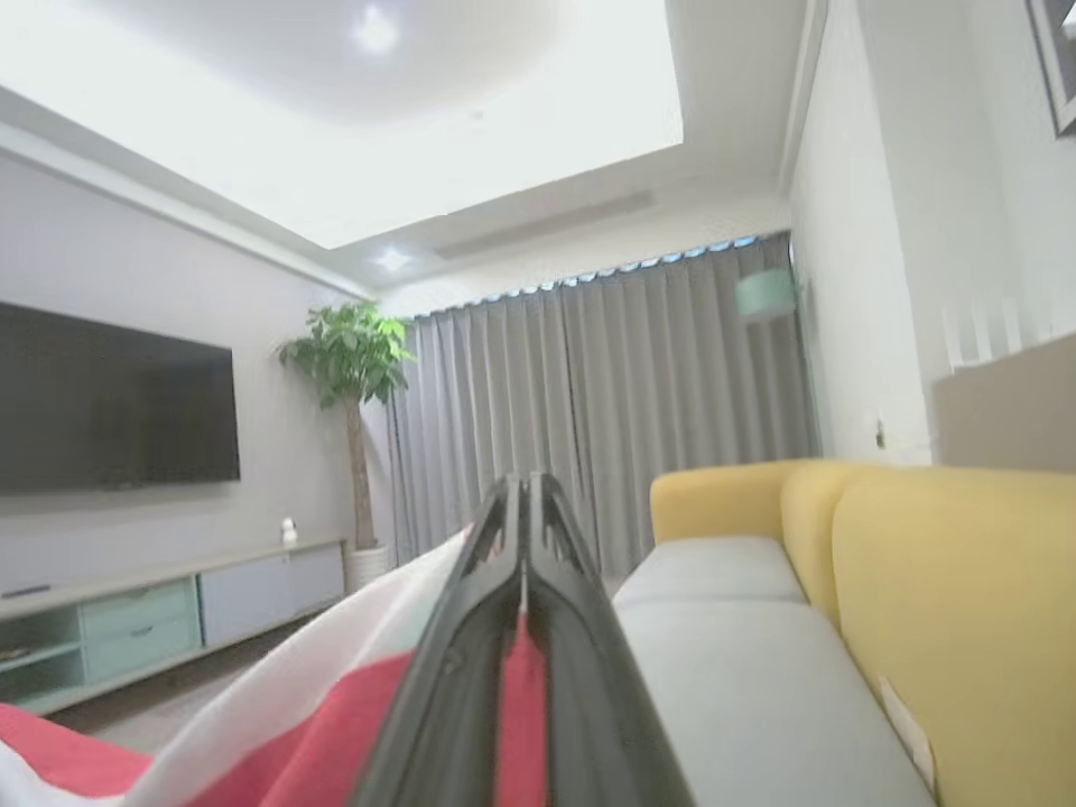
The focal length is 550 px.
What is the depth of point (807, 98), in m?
2.459
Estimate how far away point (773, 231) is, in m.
3.466
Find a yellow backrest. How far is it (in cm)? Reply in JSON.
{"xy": [1039, 584], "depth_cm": 45.3}
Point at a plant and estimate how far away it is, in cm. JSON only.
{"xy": [352, 354], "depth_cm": 353.9}
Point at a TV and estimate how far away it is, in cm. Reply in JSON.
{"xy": [87, 405], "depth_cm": 227.0}
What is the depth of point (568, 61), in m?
2.273
